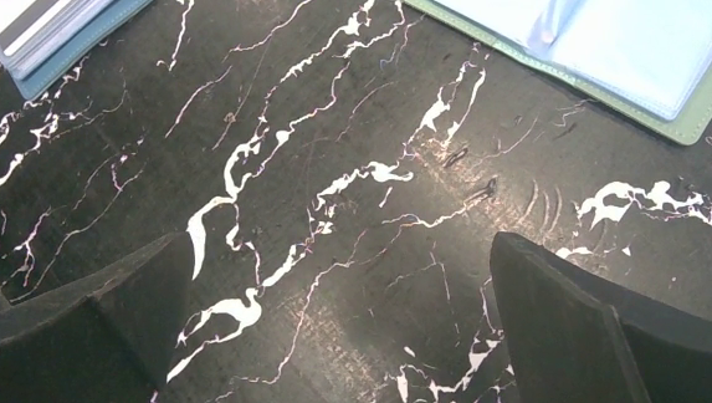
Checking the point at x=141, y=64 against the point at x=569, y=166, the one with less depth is the point at x=569, y=166.
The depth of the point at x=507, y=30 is 0.260 metres.
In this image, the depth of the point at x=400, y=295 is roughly 0.262 metres.
